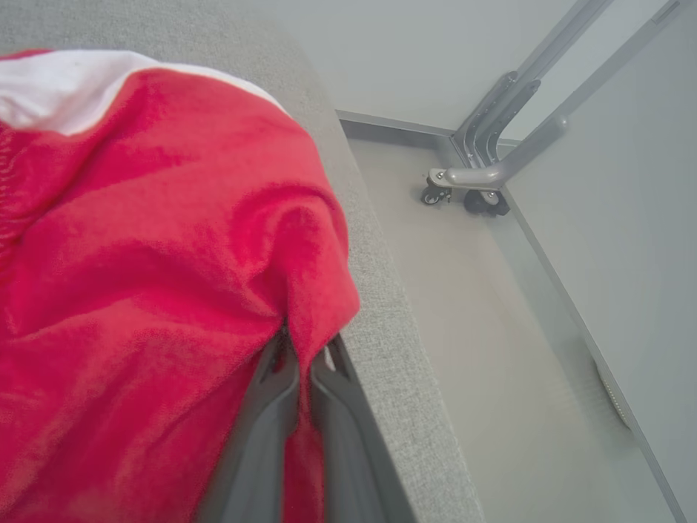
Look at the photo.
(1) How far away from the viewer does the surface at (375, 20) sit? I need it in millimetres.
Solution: Somewhere near 612 mm.
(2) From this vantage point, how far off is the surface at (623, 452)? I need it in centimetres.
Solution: 69.4 cm or so.
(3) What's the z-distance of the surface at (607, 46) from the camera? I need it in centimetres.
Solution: That's 69.4 cm.
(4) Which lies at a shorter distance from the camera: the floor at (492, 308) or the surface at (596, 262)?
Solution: The surface at (596, 262).
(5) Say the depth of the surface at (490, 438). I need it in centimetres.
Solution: The surface at (490, 438) sits about 60.4 cm away.
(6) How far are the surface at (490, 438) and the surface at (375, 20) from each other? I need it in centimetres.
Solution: Approximately 69.4 cm.
